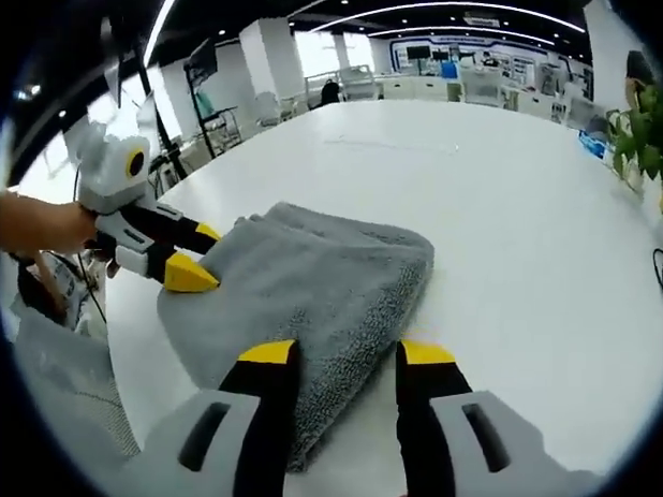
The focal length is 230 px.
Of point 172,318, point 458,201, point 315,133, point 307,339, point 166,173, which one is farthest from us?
point 166,173

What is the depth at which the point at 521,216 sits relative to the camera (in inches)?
7.15

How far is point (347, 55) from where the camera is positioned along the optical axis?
4.49 meters

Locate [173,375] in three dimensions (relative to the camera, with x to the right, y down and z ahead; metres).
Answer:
(-0.145, 0.116, 0.144)

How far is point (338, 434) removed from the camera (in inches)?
3.95

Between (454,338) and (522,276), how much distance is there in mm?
86

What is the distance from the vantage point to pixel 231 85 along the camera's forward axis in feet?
11.48

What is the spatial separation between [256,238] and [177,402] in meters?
0.17

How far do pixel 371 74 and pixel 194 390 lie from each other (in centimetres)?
305.6

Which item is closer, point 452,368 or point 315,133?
point 452,368

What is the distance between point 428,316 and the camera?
0.14 meters

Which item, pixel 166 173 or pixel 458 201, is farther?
pixel 166 173

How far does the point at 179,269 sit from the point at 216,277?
0.106 ft

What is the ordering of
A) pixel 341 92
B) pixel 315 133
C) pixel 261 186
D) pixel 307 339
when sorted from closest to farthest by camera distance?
pixel 307 339 → pixel 261 186 → pixel 315 133 → pixel 341 92

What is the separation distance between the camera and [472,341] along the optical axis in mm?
119

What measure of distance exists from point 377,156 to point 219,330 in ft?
1.13

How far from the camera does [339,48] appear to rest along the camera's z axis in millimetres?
4316

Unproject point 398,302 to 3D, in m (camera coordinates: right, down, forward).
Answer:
(0.037, 0.030, 0.119)

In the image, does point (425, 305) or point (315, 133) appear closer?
point (425, 305)

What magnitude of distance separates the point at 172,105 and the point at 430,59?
589.0 cm

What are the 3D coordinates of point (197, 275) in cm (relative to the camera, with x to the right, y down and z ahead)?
(-10.7, 2.2, 15.8)

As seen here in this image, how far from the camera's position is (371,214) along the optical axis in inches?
9.48

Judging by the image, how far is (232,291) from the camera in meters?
0.15
